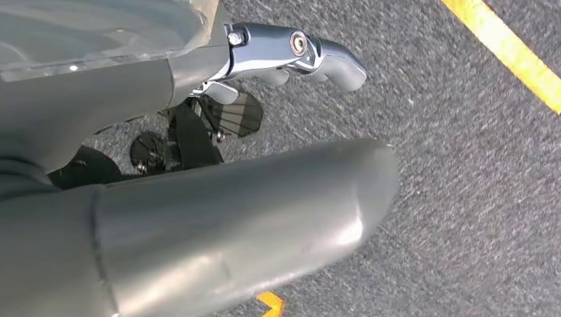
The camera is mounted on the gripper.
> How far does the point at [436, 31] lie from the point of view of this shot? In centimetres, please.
The camera is 53.8 centimetres from the point at [436, 31].
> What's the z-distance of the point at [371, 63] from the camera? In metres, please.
Looks like 0.568 metres.
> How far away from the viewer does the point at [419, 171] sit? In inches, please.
The point at [419, 171] sits about 25.4 inches away.
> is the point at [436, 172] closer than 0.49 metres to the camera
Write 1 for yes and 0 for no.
0
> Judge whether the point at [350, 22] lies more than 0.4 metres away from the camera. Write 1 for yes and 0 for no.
1
